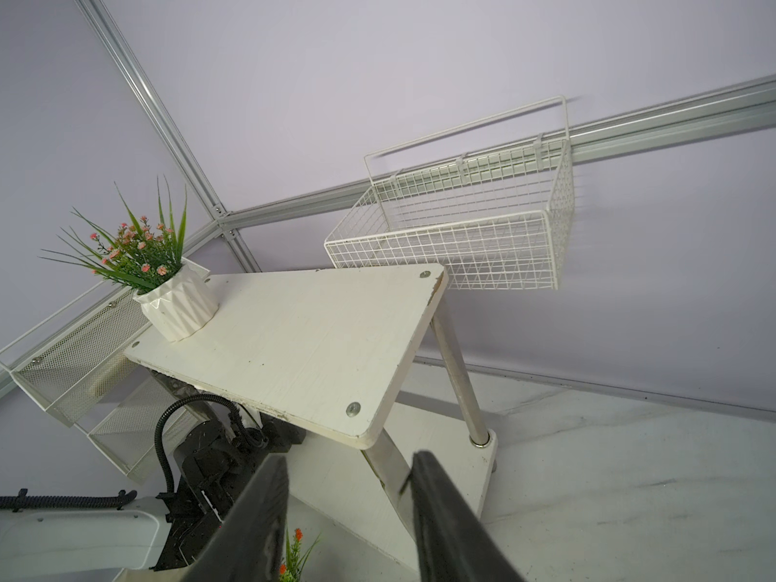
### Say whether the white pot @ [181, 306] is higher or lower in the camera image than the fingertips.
Higher

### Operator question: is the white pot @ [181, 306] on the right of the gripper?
No

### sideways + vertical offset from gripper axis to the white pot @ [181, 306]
Left by 9.3 inches / down by 5.7 inches

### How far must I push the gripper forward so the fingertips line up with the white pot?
~13.3 inches

